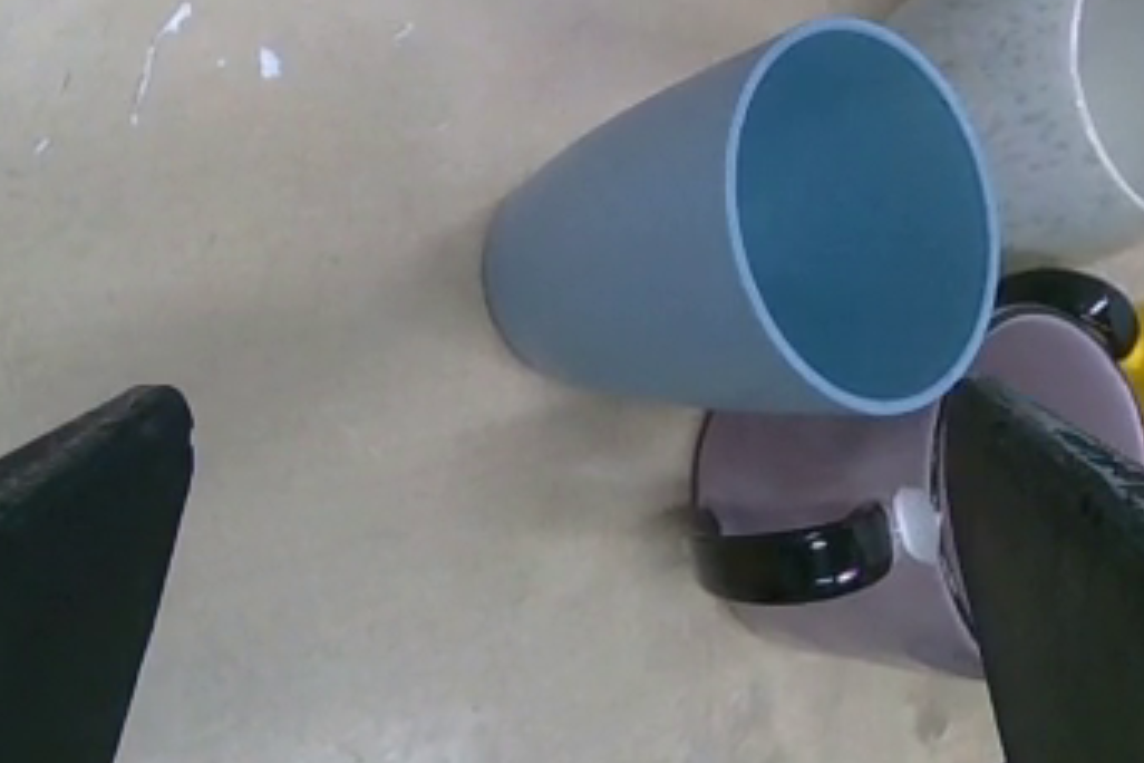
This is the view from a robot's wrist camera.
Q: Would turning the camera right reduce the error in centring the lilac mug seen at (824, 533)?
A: yes
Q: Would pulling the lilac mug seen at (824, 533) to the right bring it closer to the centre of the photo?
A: no
